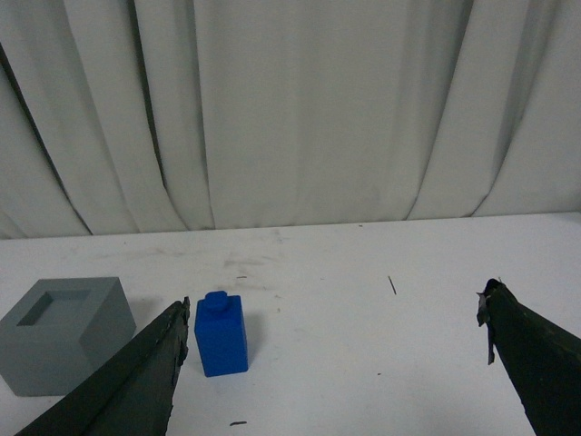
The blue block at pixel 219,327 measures 2 in across.
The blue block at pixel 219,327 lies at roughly 13 in from the camera.
